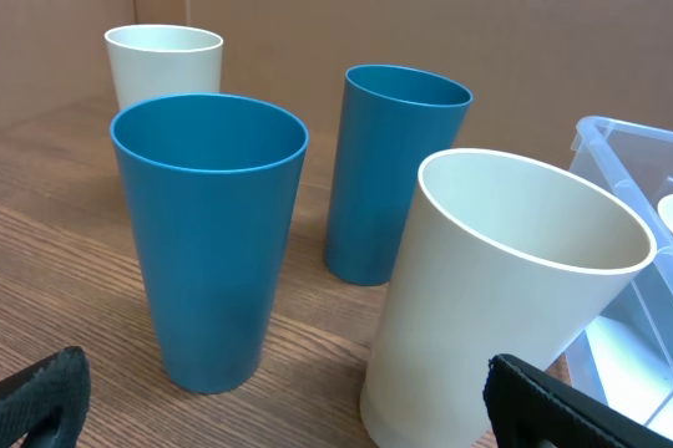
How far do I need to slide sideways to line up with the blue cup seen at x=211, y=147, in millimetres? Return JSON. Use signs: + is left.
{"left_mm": 47}
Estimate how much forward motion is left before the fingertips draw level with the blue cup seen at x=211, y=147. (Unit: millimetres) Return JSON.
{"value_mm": 161}
